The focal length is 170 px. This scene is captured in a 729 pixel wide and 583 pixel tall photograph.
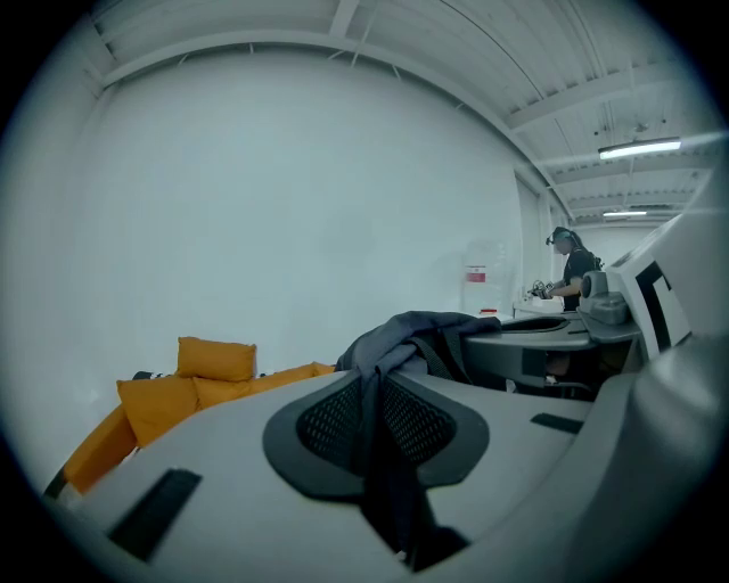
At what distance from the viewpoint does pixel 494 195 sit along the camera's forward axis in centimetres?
128.3

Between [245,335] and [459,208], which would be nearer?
[245,335]

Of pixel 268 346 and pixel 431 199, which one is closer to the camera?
pixel 268 346

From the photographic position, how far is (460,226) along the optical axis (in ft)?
3.634

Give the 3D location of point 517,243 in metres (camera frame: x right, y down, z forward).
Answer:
(1.610, -0.465, 1.445)

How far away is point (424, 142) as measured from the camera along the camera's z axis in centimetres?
98.4

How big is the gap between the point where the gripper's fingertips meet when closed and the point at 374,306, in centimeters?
80.4

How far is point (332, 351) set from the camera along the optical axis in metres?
0.838

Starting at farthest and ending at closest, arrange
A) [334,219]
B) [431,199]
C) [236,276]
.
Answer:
[431,199]
[334,219]
[236,276]

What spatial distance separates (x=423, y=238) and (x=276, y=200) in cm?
83.4

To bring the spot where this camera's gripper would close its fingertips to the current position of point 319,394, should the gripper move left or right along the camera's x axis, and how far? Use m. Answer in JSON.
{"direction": "left", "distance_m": 0.031}

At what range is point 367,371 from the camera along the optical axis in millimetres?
100

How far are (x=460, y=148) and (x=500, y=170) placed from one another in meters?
0.687

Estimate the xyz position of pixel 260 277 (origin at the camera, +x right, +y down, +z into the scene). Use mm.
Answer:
(-480, -43, 702)

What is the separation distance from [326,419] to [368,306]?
0.830 m

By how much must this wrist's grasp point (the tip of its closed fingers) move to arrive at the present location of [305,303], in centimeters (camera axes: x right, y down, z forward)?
(-29.5, 2.6, 67.4)

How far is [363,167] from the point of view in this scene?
853 mm

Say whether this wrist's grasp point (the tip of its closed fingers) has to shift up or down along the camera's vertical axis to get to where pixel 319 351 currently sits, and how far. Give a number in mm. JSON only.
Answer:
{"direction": "down", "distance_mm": 272}

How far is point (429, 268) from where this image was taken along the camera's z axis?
1.026 m

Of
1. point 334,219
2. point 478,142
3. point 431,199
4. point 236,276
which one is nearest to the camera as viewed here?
point 236,276

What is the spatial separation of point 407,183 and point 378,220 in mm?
333

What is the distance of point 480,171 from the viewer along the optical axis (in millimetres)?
1198

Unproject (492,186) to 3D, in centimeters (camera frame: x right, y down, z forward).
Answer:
(119.8, -95.7, 127.1)

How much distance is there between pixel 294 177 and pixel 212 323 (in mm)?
799

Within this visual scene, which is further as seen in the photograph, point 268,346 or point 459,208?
point 459,208

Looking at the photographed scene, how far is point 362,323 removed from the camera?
893 millimetres

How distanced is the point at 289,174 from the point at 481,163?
163.7cm
